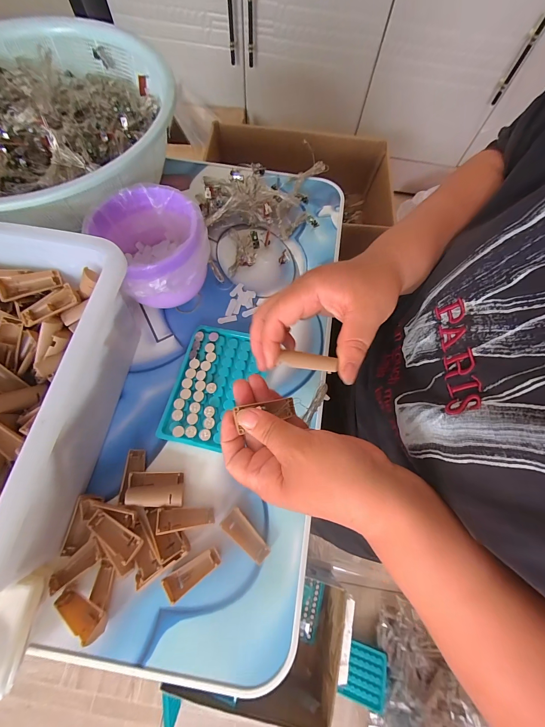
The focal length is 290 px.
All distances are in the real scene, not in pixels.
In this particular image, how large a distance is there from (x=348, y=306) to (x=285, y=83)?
1100 millimetres

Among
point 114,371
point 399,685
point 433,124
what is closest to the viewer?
point 114,371

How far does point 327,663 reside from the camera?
59.6 cm

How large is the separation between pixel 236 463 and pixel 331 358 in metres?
0.106

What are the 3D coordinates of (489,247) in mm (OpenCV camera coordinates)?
(144, -77, 191)

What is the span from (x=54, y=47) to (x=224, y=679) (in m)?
0.749

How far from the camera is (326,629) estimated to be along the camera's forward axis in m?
0.640

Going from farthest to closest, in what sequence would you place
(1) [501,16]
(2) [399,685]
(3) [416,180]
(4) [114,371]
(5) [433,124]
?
1. (3) [416,180]
2. (5) [433,124]
3. (1) [501,16]
4. (2) [399,685]
5. (4) [114,371]

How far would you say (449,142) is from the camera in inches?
38.96

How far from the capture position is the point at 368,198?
2.545 feet

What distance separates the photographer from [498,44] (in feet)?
2.490

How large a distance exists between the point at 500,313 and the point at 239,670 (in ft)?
1.086

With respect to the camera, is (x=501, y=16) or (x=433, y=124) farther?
(x=433, y=124)

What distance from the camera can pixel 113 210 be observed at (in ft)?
0.991

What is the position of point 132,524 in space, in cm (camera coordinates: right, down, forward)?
(-12.5, 14.3, 25.8)

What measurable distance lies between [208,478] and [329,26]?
118.6 centimetres

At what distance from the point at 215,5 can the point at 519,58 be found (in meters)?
0.828

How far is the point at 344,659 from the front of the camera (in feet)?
1.776

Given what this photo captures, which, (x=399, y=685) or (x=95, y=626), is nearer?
(x=95, y=626)

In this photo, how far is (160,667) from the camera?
9.13 inches

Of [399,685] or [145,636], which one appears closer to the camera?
[145,636]

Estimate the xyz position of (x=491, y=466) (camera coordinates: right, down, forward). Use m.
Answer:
(0.125, 0.058, 0.165)

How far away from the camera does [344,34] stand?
0.833 m
